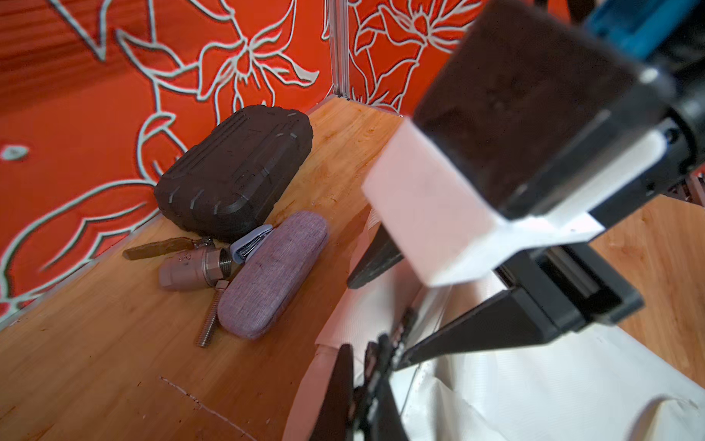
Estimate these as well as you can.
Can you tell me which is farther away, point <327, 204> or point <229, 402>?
point <327, 204>

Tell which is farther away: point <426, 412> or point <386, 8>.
point <386, 8>

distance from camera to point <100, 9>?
28.2 cm

